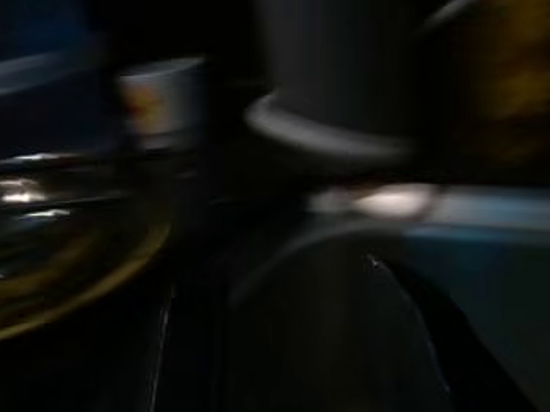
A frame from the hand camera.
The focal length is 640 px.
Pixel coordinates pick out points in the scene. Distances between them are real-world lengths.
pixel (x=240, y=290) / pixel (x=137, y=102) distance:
10.9 inches
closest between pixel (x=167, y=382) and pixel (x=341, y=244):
pixel (x=167, y=382)
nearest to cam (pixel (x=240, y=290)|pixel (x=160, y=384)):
pixel (x=160, y=384)
